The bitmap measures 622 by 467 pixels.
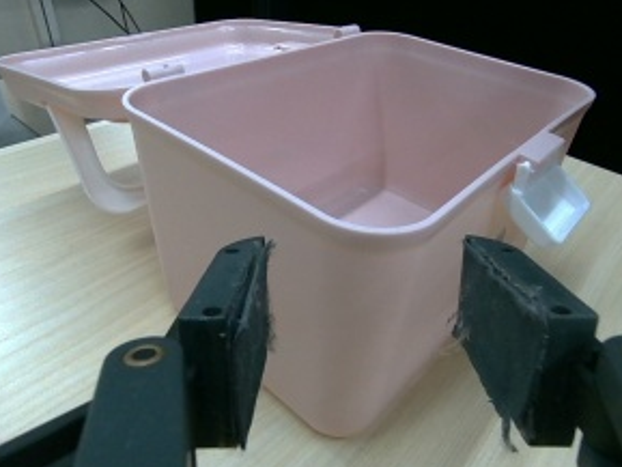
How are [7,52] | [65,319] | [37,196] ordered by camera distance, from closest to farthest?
[65,319]
[37,196]
[7,52]

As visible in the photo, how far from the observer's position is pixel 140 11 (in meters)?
1.569

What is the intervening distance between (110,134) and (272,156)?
0.232 metres

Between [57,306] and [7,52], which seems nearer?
[57,306]

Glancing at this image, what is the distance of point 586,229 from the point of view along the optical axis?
0.377 m

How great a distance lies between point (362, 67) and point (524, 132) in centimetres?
12.3

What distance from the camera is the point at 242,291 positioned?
8.0 cm

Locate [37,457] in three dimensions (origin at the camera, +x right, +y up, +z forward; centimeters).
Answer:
(-3.6, -3.0, 6.3)

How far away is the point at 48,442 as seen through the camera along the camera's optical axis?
6.4 centimetres

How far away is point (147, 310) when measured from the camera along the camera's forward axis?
11.02 inches

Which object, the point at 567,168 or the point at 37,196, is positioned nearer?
the point at 37,196

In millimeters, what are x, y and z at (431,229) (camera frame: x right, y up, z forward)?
(38, 1, 144)

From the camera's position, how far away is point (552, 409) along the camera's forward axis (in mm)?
70

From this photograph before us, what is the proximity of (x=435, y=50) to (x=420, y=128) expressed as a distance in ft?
0.189

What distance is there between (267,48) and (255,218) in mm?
294

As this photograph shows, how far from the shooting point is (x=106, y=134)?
0.463 m

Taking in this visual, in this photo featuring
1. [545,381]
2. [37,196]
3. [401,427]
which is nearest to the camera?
[545,381]

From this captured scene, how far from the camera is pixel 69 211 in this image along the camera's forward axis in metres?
0.356

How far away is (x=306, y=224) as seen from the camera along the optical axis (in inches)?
5.83

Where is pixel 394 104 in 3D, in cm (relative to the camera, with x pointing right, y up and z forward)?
(6.5, 10.0, 36.1)

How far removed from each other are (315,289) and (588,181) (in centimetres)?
39.4

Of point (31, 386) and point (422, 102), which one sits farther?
point (422, 102)

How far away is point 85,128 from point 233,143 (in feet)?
0.300
